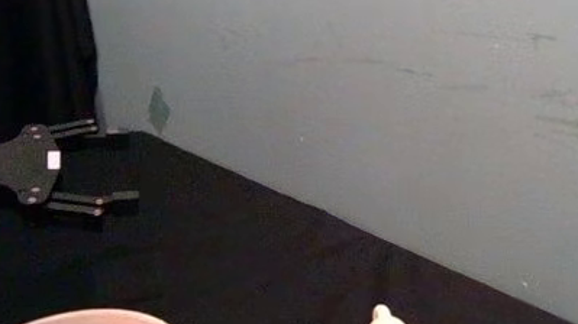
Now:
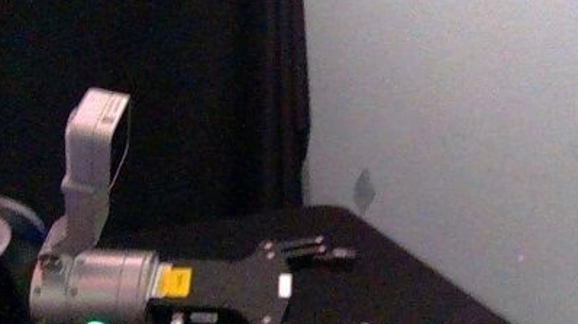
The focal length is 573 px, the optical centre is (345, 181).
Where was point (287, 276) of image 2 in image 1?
[56, 152]
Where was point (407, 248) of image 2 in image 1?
[205, 156]
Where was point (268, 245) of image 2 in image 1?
[34, 128]
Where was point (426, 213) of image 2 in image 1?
[217, 117]
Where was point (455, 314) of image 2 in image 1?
[250, 201]
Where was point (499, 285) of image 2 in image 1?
[287, 170]
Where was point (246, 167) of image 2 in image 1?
[30, 102]
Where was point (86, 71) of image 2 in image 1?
out of view
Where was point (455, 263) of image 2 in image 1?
[249, 160]
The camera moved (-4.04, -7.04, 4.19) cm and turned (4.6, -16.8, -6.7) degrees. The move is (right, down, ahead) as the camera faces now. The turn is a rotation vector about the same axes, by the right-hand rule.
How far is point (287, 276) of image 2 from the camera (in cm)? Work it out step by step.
Same point in image 1: (56, 152)
Lens distortion: small
With the camera's turn undone = (56, 152) rotated by (-4.6, 16.8, 6.7) degrees = (247, 178)
Shift in y = 178 - 276 = -98 px
Pixels from centre = 178 - 181 = -3 px
Depth = (focal length * move down - pixels from centre * move ahead) / shift = (573 * (-7.04) - (-3) * 4.19) / (-98) = (-4033.92 - (-12.57)) / (-98) = -4021.35 / (-98) = 41.0 cm
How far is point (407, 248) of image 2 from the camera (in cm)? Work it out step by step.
Same point in image 1: (205, 156)
Lens distortion: small
With the camera's turn undone = (205, 156) rotated by (-4.6, 16.8, 6.7) degrees = (377, 196)
Shift in y = 196 - 248 = -52 px
Pixels from centre = 196 - 181 = 15 px
Depth = (focal length * move down - pixels from centre * move ahead) / shift = (573 * (-7.04) - 15 * 4.19) / (-52) = (-4033.92 - 62.85) / (-52) = -4096.77 / (-52) = 78.8 cm
